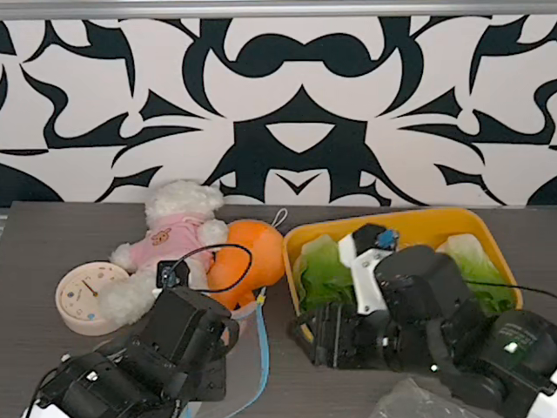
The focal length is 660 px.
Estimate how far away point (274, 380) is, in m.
0.80
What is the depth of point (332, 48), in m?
1.02
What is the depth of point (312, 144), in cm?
117.4
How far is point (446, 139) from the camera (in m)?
1.18
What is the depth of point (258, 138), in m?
1.15
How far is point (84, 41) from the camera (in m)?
1.01
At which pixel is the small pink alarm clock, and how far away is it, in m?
(78, 307), 1.051 m
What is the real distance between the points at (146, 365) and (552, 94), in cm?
87.7
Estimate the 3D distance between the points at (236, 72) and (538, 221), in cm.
63.5
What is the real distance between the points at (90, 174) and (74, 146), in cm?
5.9
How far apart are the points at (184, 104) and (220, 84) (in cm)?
7.3
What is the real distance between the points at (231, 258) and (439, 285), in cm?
58.0
